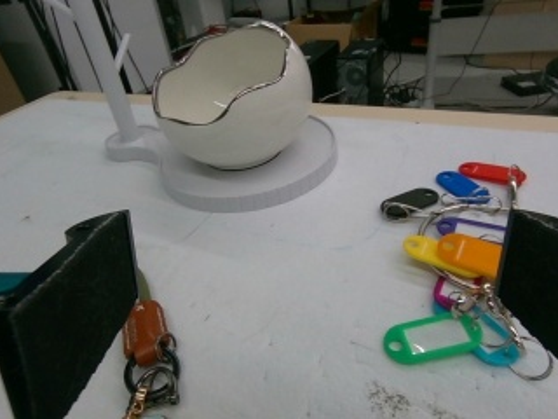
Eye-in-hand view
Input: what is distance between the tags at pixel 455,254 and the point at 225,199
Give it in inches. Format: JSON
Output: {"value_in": 6.6}
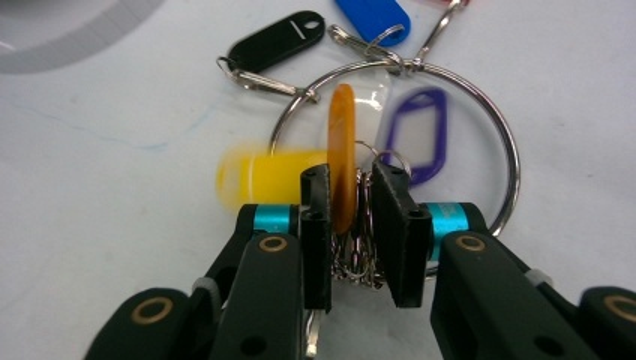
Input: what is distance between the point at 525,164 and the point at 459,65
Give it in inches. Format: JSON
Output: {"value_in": 1.8}
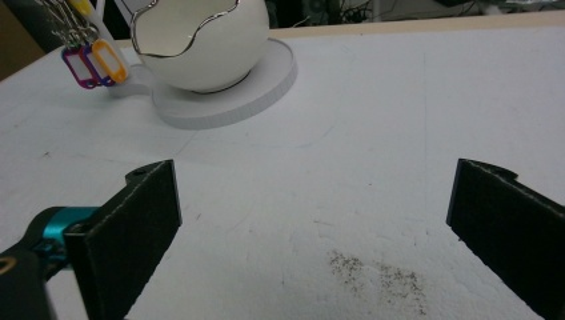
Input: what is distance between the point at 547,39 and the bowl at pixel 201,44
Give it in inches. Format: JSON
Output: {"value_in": 12.5}
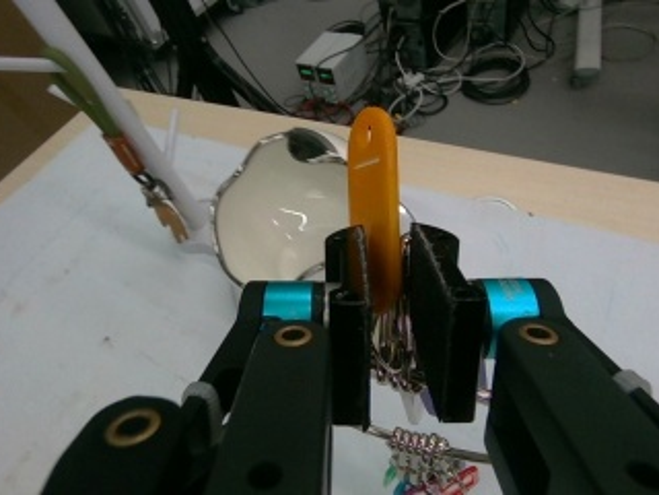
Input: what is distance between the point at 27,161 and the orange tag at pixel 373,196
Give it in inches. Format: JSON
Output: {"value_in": 28.4}
